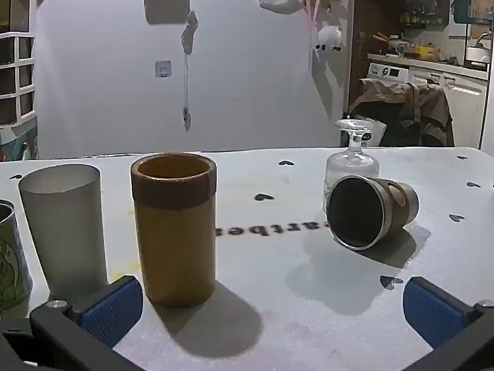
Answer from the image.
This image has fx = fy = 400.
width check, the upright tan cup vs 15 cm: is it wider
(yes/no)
no

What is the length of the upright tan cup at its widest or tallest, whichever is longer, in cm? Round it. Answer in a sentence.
The estimate for the length of the upright tan cup is 14 cm.

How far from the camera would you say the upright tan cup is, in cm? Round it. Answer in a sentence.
The distance between the lens and the upright tan cup is 31 cm.

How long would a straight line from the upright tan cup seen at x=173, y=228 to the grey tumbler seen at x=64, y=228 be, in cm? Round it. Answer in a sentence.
A string stretched from the upright tan cup to the grey tumbler would measure 10 cm.

